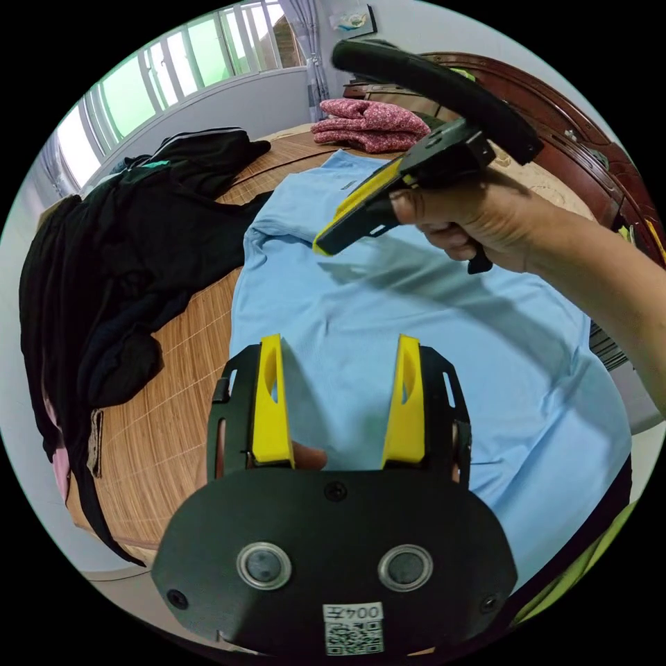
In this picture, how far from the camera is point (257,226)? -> Close to 23.5 cm.
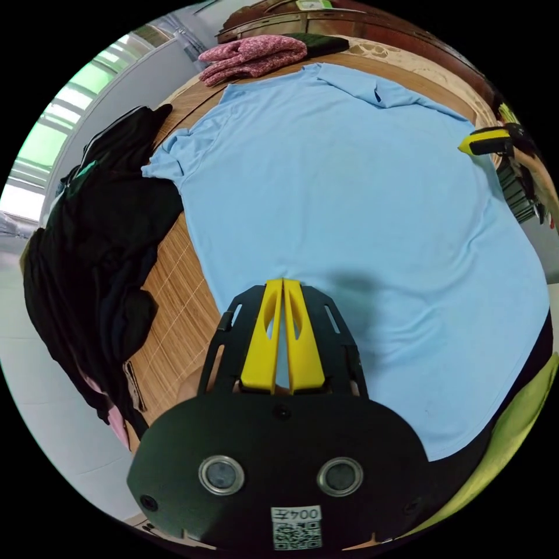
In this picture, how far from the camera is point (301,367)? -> Close to 6.7 cm.
